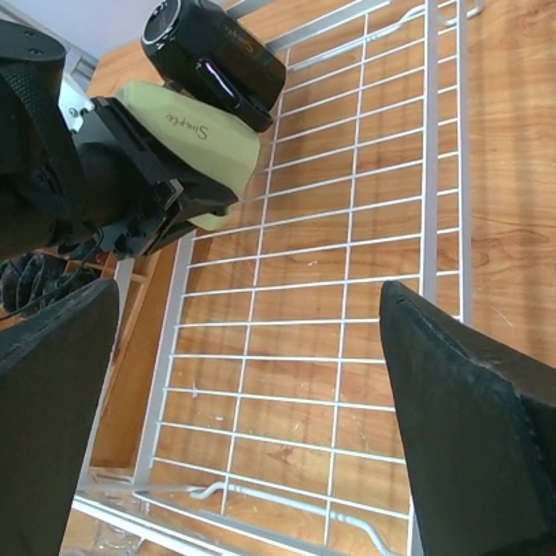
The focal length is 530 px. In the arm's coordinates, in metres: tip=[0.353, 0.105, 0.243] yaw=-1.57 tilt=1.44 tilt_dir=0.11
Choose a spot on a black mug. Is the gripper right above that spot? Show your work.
Black mug: pixel (212, 51)
Where the gripper would land: (510, 417)
Error right in the picture ≈ -0.130 m
Error up in the picture ≈ 0.277 m
Picture right, in the arm's axes = (cos(yaw), sin(yaw)) = (cos(-1.57), sin(-1.57)) = (0.001, -1.000)
Picture up, in the arm's axes = (-sin(yaw), cos(yaw)) = (1.000, 0.001)
Move = error right × picture right + error up × picture up = -0.130 × (0.001, -1.000) + 0.277 × (1.000, 0.001) = (0.277, 0.130) m
Target = tip + move = (0.353, 0.105) + (0.277, 0.130) = (0.630, 0.235) m
Length of the move = √(0.277² + 0.130²) = 0.306 m
Lined up (within 0.02 m)? 0.306 ≥ 0.02, so no
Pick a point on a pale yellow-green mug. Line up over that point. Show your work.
Pale yellow-green mug: pixel (199, 151)
Where the gripper would land: (510, 417)
Error right in the picture ≈ -0.151 m
Error up in the picture ≈ 0.194 m
Picture right, in the arm's axes = (cos(yaw), sin(yaw)) = (cos(-1.57), sin(-1.57)) = (0.001, -1.000)
Picture up, in the arm's axes = (-sin(yaw), cos(yaw)) = (1.000, 0.001)
Move = error right × picture right + error up × picture up = -0.151 × (0.001, -1.000) + 0.194 × (1.000, 0.001) = (0.194, 0.151) m
Target = tip + move = (0.353, 0.105) + (0.194, 0.151) = (0.547, 0.256) m
Length of the move = √(0.194² + 0.151²) = 0.246 m
Lined up before moving (within 0.02 m)? 0.246 ≥ 0.02, so no
